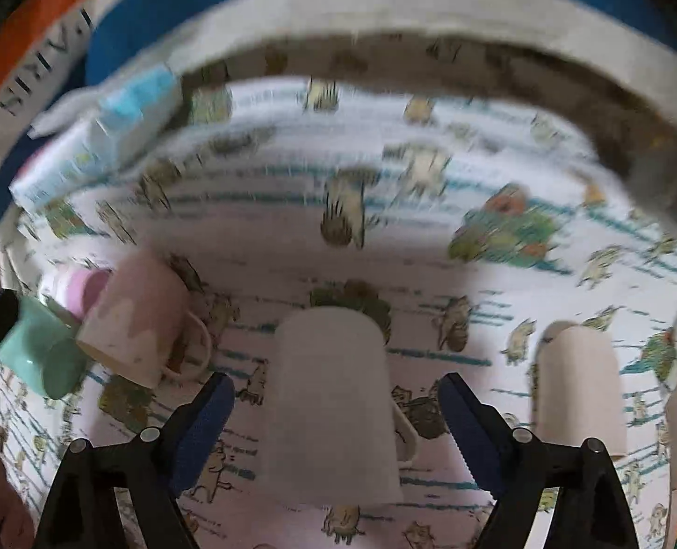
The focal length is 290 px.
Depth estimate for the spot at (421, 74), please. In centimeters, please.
The camera sees the spot at (421, 74) at a depth of 20.3 cm.
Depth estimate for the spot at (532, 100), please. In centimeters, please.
The camera sees the spot at (532, 100) at a depth of 18.5 cm.
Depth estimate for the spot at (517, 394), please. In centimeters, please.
The camera sees the spot at (517, 394) at a depth of 18.8 cm.
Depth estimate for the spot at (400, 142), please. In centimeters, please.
The camera sees the spot at (400, 142) at a depth of 14.0 cm.
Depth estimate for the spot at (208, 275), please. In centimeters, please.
The camera sees the spot at (208, 275) at a depth of 22.8 cm.
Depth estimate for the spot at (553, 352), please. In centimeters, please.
The camera sees the spot at (553, 352) at a depth of 17.4 cm.
